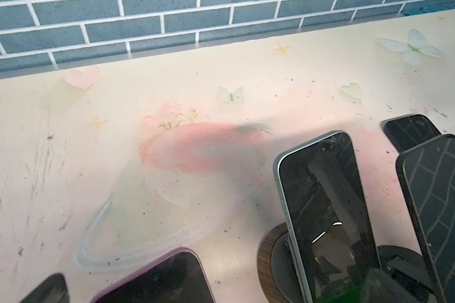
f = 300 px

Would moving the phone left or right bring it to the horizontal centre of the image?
Left.

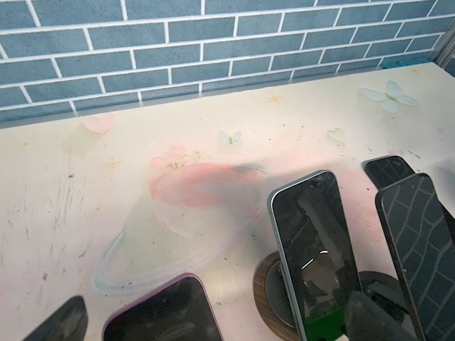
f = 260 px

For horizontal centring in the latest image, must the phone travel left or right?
Left.

